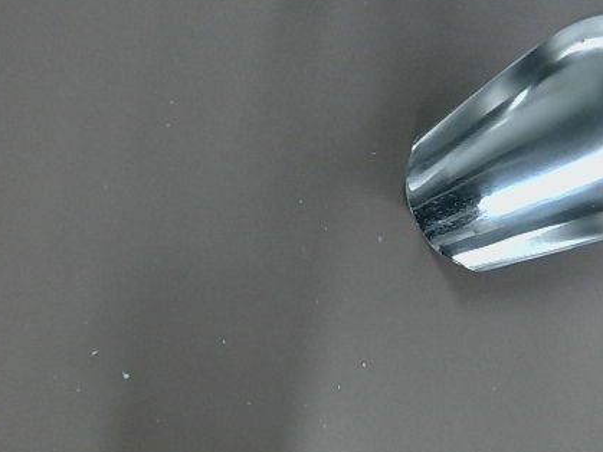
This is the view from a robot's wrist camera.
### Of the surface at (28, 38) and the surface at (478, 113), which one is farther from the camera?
The surface at (28, 38).

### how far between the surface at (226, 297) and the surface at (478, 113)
152 mm.

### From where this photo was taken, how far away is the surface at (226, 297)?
335 mm.

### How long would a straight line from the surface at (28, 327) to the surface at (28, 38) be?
147 mm.

